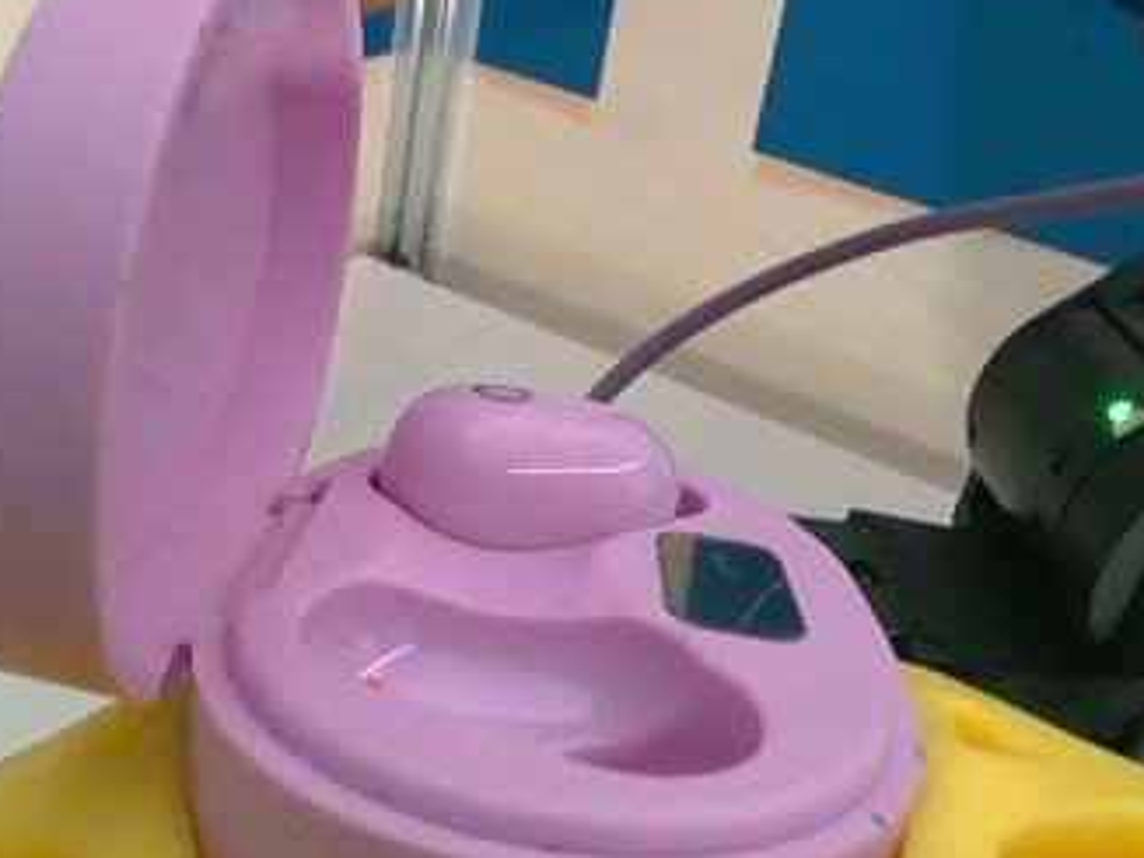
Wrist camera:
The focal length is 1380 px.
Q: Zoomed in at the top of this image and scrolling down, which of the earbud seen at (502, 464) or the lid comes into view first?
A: the lid
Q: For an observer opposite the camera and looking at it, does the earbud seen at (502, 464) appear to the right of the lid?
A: no
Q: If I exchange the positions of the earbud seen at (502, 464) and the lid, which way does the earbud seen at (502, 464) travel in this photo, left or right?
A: left
